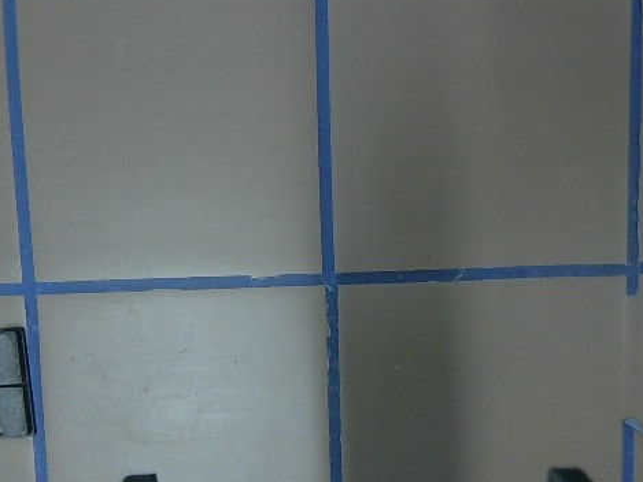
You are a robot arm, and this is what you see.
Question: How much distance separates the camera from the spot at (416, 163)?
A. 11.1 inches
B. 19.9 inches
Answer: B

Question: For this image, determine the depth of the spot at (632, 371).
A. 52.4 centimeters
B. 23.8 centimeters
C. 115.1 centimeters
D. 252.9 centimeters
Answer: A

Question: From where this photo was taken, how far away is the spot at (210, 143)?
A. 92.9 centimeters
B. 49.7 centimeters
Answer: B

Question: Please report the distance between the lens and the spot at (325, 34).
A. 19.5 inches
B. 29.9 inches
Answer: A

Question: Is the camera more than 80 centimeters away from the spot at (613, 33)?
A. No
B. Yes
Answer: A

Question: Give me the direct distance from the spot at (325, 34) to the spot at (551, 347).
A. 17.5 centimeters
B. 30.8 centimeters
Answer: B

